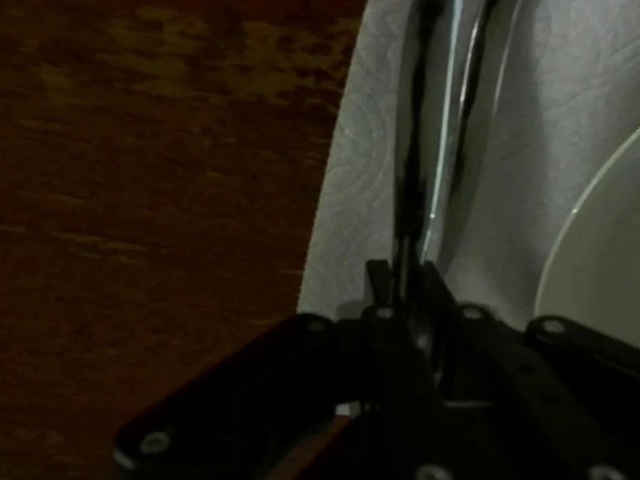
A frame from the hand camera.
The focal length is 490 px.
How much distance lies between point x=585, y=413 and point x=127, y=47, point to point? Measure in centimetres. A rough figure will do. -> Best guess: 18 centimetres.
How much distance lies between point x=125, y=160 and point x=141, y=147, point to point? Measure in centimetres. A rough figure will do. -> Best guess: 1 centimetre.
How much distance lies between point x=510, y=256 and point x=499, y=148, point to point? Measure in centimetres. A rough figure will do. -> Best guess: 6 centimetres.
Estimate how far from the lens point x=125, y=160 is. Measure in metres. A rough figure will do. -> Roughly 0.20 metres from the viewpoint.
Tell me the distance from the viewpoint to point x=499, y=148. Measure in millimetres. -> It's about 213 millimetres away.
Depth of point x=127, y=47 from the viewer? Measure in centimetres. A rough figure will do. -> It's about 18 centimetres away.
